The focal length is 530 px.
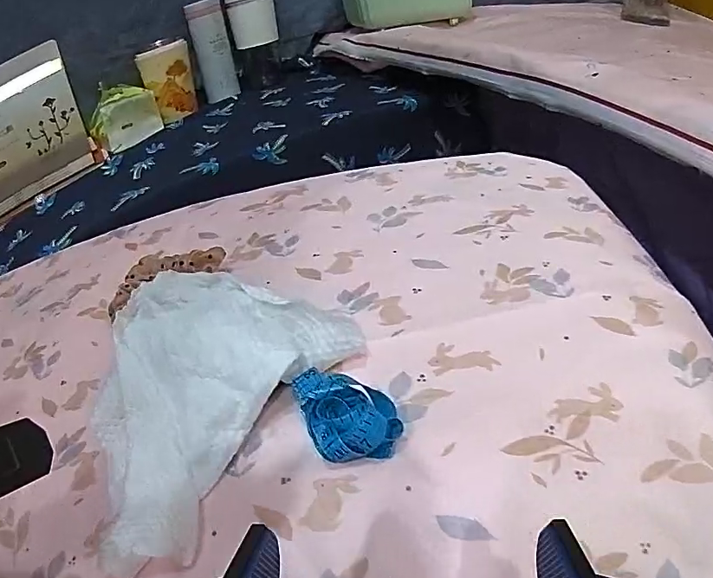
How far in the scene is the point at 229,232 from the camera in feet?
1.195

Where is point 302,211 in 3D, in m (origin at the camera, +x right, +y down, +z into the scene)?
(-0.037, -0.053, 0.364)

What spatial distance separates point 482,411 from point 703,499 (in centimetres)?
9.1

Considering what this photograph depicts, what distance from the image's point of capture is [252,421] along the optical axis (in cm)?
20.9

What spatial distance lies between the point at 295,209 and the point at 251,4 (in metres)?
0.644

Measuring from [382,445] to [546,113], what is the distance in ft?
1.886

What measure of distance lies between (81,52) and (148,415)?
816 mm

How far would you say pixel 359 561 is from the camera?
0.158 metres

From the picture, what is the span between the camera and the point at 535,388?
203mm

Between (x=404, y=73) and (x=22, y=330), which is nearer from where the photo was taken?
(x=22, y=330)

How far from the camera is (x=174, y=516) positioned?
0.590ft

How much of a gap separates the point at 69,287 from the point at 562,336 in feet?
1.090

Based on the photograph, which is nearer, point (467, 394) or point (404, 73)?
point (467, 394)

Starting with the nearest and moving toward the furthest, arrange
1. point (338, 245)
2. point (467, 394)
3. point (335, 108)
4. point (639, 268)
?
point (467, 394), point (639, 268), point (338, 245), point (335, 108)

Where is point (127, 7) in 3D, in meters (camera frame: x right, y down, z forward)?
(-0.384, -0.491, 0.756)

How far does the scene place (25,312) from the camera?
35.2 cm

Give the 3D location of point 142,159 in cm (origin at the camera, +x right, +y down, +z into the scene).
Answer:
(-29.6, -19.0, 69.5)

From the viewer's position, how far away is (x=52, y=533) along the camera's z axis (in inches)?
7.38

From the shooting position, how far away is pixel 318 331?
9.02 inches

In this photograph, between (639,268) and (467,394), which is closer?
(467,394)

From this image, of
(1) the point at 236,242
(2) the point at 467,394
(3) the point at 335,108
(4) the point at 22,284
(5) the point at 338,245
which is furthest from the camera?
(3) the point at 335,108

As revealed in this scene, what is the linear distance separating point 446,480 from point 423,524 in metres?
0.019

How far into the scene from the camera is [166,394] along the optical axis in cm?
21.5
